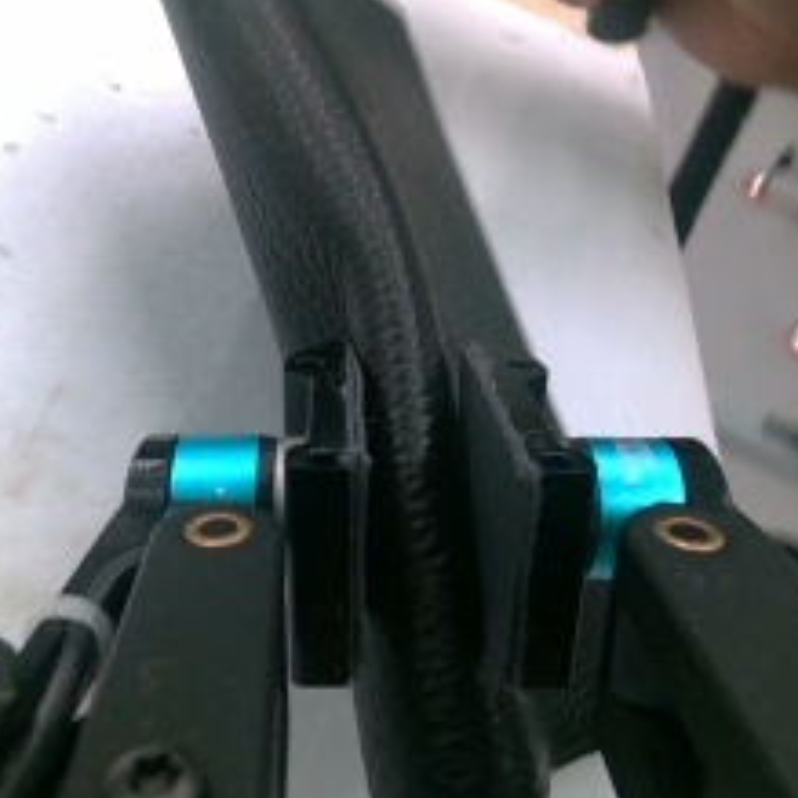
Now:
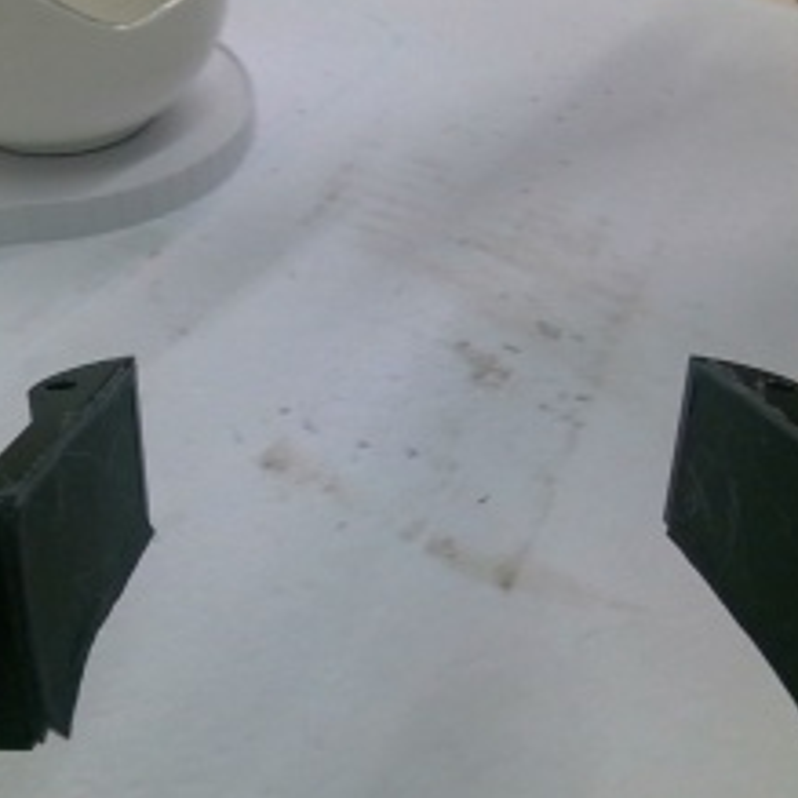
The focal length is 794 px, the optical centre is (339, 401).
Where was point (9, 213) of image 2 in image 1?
out of view
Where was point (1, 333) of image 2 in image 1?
out of view
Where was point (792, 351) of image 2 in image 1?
hidden
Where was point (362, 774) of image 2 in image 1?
out of view
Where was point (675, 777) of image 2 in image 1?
out of view
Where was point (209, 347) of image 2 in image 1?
out of view
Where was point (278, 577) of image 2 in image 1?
out of view
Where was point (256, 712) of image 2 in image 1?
out of view
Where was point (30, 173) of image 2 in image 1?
out of view
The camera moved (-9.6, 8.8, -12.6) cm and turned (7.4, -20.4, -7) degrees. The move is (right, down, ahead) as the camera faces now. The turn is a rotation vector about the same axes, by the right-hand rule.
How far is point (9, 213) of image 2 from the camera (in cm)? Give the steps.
Same point in image 1: out of view, so can't triangulate
Estimated depth: about 26.8 cm
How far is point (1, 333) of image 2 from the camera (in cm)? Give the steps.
Same point in image 1: out of view, so can't triangulate
Estimated depth: about 24.5 cm
